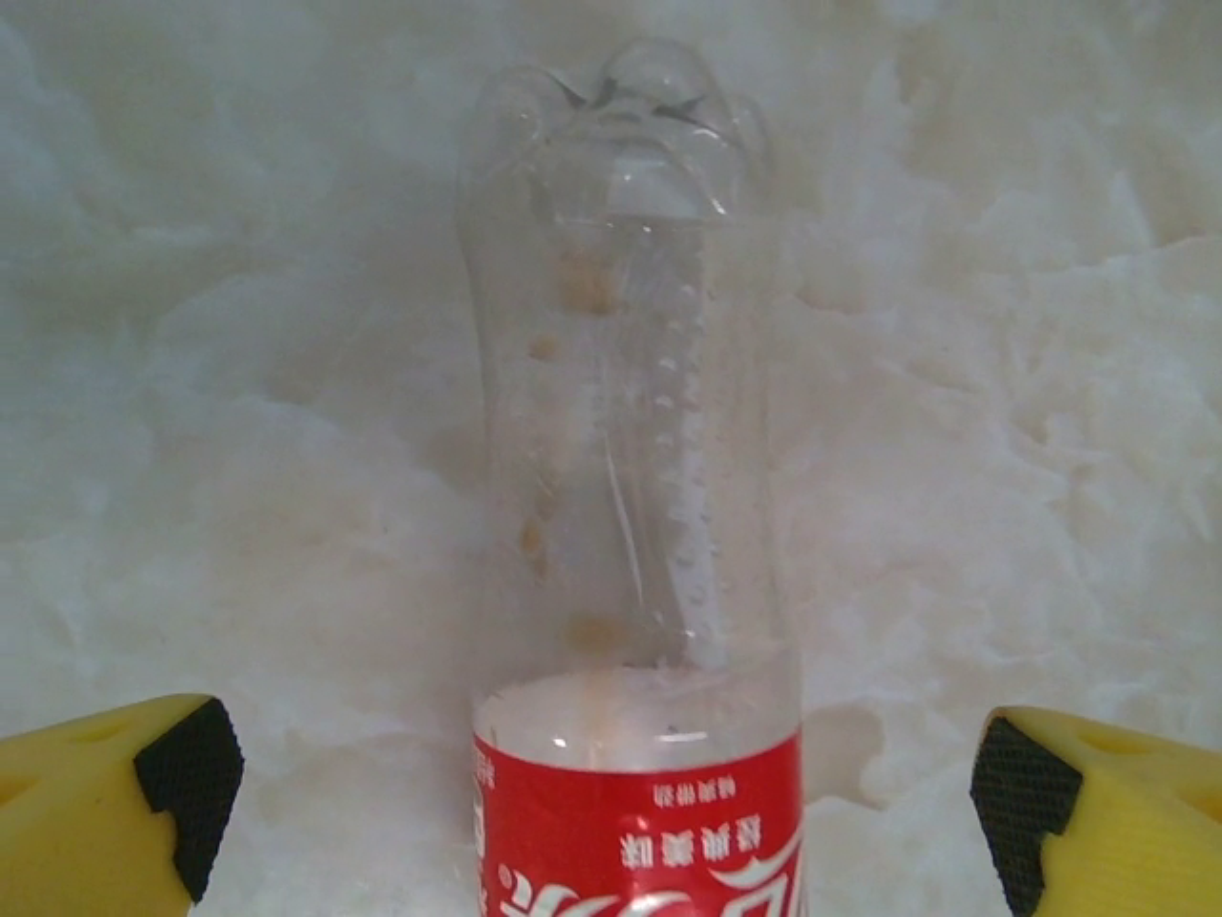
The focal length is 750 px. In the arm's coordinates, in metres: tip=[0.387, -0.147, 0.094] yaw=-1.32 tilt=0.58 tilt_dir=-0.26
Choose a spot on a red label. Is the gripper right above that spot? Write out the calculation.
Red label: pixel (640, 831)
Spot straight below the gripper: (532, 668)
Gap right in the image ~ 0.012 m
Gap up in the image ~ -0.021 m
Image right, in the arm's axes = (cos(yaw), sin(yaw)) = (cos(-1.32), sin(-1.32)) = (0.248, -0.969)
Image up, in the arm's axes = (-sin(yaw), cos(yaw)) = (0.969, 0.248)
Move = gap right * image right + gap up * image up = 0.012 * (0.248, -0.969) + (-0.021) * (0.969, 0.248) = (-0.017, -0.017) m
Target = tip + move = (0.387, -0.147) + (-0.017, -0.017) = (0.370, -0.164) m
Distance to move = sqrt((-0.017)**2 + (-0.017)**2) = 0.024 m
Lined up (within 0.02 m)? 0.024 >= 0.02, so no
